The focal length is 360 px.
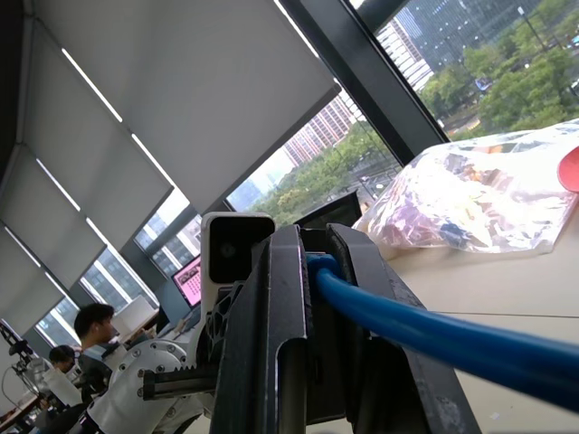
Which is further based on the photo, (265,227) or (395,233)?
(395,233)

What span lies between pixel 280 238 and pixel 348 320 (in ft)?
0.078

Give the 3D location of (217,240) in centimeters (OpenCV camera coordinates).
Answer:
(-4.3, 1.4, 22.3)

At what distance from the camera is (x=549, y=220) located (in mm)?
407

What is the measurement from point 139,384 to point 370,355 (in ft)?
0.766

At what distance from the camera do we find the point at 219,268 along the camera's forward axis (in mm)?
223

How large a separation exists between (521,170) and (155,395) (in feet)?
1.671

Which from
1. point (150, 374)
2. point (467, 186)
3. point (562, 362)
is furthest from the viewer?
point (467, 186)

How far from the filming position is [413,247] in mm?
594

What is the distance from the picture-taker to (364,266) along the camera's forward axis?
73 millimetres

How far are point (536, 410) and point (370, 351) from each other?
0.240 metres

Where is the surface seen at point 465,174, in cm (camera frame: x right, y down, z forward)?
(27.0, -6.7, 53.9)

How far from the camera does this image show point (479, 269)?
1.445 ft

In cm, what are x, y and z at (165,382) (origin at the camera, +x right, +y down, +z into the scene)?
(-5.9, 8.0, 17.2)

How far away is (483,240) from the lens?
1.513 ft

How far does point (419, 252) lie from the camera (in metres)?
0.571

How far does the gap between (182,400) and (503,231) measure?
41.4cm

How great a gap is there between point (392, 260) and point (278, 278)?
1.916 feet

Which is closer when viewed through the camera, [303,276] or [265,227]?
[303,276]

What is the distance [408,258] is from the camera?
0.582 m

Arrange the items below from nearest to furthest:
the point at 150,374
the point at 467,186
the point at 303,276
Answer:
1. the point at 303,276
2. the point at 150,374
3. the point at 467,186

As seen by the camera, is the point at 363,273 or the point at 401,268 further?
the point at 401,268

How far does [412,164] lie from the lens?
2.143 ft
